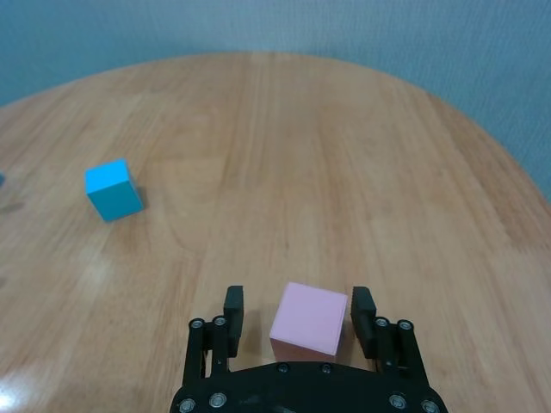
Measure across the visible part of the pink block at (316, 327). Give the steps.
True size ≈ 3.0 cm
Opposite edges: (274, 319), (340, 332)
Apparent size = √((340 − 274)² + (332 − 319)²) = 67 px
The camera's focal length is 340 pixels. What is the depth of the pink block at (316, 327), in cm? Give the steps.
Depth = focal length × true size ÷ apparent size = 340 × 3.0 ÷ 67 = 15.2 cm
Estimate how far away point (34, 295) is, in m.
0.216
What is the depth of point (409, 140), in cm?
29.1
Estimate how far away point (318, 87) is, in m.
0.376
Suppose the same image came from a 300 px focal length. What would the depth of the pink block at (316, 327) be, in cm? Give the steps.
Depth = focal length × true size ÷ apparent size = 300 × 3.0 ÷ 67 = 13.4 cm
